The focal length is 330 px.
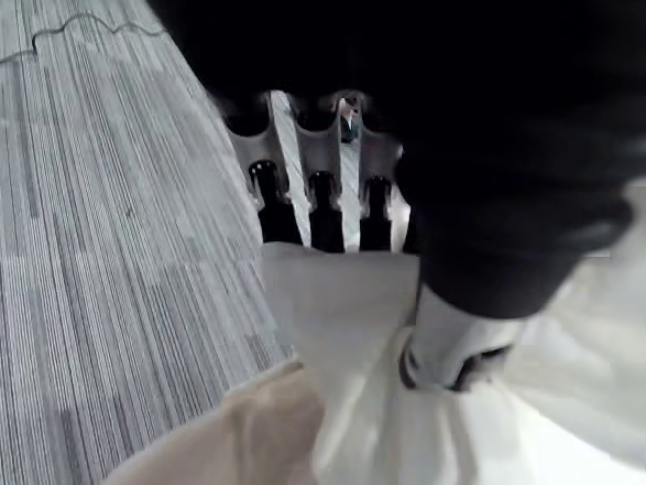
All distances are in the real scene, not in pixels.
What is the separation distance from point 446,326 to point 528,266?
24 millimetres

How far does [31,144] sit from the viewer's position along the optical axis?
780 millimetres

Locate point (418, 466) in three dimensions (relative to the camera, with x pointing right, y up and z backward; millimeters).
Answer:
(29, -68, -98)

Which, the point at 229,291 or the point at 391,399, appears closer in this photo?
the point at 391,399

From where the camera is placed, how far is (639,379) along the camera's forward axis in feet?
0.425

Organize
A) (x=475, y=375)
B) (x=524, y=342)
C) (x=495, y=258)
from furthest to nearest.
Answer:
(x=524, y=342) → (x=475, y=375) → (x=495, y=258)

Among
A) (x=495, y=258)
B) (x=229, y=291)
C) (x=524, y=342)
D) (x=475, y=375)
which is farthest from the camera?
(x=229, y=291)

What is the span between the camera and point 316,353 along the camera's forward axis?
0.121 meters

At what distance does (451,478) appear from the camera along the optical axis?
0.097 meters

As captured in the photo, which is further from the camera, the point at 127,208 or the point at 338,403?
the point at 127,208

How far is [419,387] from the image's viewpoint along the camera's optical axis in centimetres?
9.7

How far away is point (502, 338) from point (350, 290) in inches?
2.25

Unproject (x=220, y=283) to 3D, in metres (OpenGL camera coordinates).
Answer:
(-0.216, -0.088, -0.712)

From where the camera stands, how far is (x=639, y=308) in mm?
135

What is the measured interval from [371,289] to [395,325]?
0.016 meters

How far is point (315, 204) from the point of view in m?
0.146

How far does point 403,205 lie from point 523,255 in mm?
71

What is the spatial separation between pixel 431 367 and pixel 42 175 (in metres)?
0.927

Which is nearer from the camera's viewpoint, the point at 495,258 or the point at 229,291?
the point at 495,258

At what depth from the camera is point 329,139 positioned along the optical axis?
0.424 feet

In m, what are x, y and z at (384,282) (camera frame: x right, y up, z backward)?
(0.022, -0.014, -0.114)

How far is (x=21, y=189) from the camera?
2.344 feet

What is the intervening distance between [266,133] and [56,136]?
932 mm
